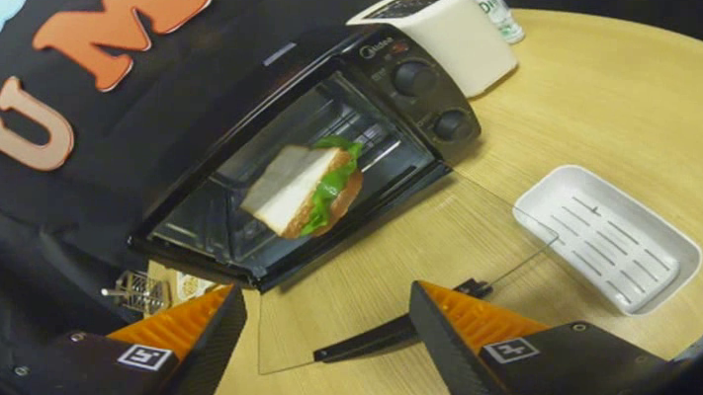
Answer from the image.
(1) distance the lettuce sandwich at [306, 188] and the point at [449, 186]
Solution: Approx. 14.8 cm
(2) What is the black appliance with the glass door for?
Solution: Toasting or heating food
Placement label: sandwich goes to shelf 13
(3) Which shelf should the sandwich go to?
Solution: The sandwich should go to shelf 13.
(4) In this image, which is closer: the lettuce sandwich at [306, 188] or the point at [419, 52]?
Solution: The point at [419, 52]
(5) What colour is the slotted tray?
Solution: White
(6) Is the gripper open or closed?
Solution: Open
